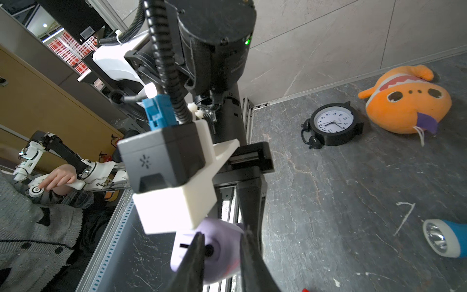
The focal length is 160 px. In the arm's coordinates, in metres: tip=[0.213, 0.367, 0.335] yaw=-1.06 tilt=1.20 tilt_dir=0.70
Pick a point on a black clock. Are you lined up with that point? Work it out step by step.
Black clock: at (332, 124)
Spot straight below the gripper: (226, 239)
Offset right in the image ≈ 0.169 m
Offset up in the image ≈ 0.291 m
Image right, in the arm's axes = (cos(yaw), sin(yaw)) = (cos(-1.06), sin(-1.06)) = (0.489, -0.872)
Image up, in the arm's axes = (-sin(yaw), cos(yaw)) = (0.872, 0.489)
Move = offset right × image right + offset up × image up = 0.169 × (0.489, -0.872) + 0.291 × (0.872, 0.489) = (0.336, -0.005) m
Target = tip + move = (0.213, 0.367) + (0.336, -0.005) = (0.549, 0.362) m
Length of the move = √(0.336² + (-0.005)²) = 0.336 m
Lined up (within 0.02 m)? 0.336 ≥ 0.02, so no
